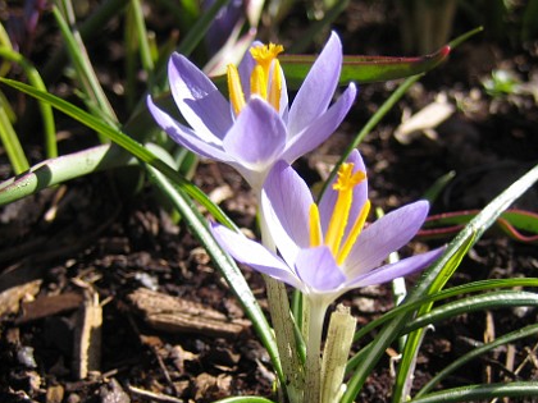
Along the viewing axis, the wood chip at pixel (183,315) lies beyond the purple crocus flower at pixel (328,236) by 9.0 cm.
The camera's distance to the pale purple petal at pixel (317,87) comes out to 23.7 cm.
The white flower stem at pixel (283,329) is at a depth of 25.1 cm.
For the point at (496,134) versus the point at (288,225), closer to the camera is the point at (288,225).
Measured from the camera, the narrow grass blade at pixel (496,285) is 24.9 cm away.
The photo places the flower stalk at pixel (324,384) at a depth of 24.0 cm.
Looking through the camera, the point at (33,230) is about 34.9 cm away.
